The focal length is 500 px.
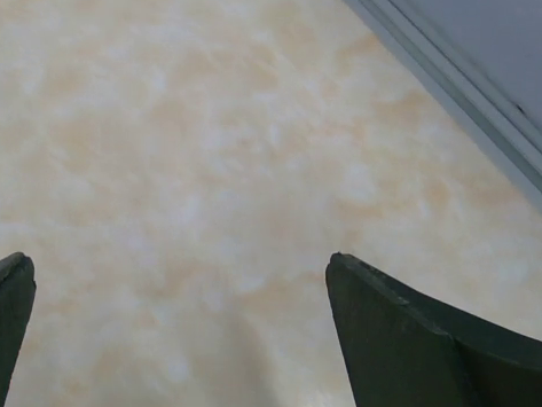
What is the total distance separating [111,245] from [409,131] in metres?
0.183

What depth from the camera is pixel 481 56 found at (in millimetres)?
339

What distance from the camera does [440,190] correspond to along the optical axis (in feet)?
0.938

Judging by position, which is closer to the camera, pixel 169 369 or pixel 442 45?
pixel 169 369

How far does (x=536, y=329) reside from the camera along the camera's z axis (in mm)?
255

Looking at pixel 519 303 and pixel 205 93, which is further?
pixel 205 93

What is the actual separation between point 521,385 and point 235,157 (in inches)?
9.01

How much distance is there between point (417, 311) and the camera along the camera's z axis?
0.338ft

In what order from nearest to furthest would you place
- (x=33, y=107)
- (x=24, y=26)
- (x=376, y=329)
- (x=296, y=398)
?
(x=376, y=329)
(x=296, y=398)
(x=33, y=107)
(x=24, y=26)

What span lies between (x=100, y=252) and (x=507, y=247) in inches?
8.33

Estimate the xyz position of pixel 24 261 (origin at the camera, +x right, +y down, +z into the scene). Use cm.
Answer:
(-7.1, 1.7, 13.5)

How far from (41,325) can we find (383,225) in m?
0.184

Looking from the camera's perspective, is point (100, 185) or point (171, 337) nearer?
point (171, 337)

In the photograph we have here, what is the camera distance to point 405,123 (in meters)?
0.305

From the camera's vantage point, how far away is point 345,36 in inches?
13.15

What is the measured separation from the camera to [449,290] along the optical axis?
0.261m

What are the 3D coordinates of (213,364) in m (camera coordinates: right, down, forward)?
(-0.028, 0.076, 0.236)

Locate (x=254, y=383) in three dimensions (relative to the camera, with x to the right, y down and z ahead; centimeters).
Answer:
(-0.8, 8.4, 23.3)

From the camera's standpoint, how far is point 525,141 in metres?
0.307

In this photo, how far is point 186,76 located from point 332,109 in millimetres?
94

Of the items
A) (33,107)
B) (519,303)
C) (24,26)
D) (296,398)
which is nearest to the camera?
(296,398)

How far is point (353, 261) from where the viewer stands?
0.138 meters

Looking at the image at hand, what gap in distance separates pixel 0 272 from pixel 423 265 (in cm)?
20.8
